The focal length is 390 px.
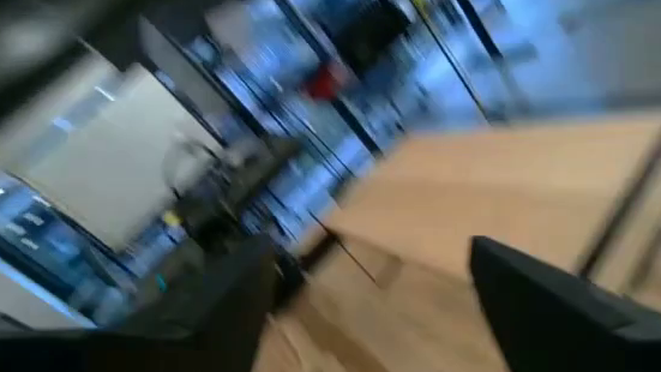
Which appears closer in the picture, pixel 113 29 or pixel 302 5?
pixel 113 29

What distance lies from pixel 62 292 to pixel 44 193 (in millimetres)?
848

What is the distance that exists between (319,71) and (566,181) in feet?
9.184

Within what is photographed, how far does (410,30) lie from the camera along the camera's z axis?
98.31 inches

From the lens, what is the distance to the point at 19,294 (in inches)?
119.18

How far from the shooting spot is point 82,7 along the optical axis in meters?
3.004

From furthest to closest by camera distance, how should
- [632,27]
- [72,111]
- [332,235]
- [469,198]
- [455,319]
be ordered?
1. [72,111]
2. [632,27]
3. [332,235]
4. [455,319]
5. [469,198]

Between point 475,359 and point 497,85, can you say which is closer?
point 475,359

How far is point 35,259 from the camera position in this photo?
3195 millimetres

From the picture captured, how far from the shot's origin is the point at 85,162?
311.7 centimetres

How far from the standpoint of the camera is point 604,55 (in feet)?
7.172

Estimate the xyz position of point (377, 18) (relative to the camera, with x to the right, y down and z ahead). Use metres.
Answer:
(0.296, -1.047, 2.411)

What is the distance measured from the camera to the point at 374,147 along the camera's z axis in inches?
117.77

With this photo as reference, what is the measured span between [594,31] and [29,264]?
4.515m

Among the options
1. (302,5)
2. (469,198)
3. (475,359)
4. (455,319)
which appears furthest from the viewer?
(302,5)

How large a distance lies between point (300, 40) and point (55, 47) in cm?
188.6

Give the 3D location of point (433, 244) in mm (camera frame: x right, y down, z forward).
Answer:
(100, 56, 372)

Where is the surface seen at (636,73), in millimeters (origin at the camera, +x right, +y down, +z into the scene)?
(1545, -566, 1882)

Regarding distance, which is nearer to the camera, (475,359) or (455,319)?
(475,359)

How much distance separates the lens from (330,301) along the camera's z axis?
68.8 centimetres

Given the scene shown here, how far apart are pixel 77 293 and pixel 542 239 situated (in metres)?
3.875

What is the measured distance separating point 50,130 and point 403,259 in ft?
11.499

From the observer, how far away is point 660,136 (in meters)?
0.282
